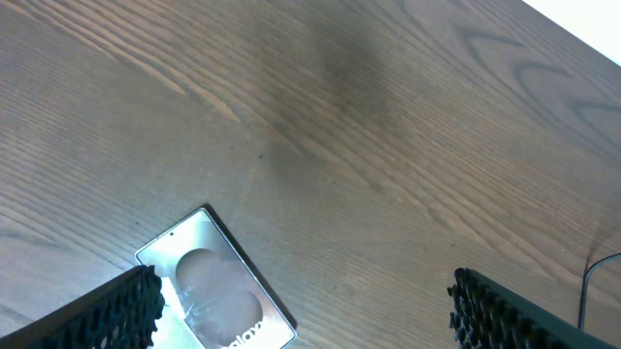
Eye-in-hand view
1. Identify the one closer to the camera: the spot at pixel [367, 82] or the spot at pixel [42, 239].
the spot at pixel [42, 239]
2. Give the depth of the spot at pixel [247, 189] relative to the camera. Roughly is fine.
13 in
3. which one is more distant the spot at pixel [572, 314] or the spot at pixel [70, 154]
the spot at pixel [572, 314]
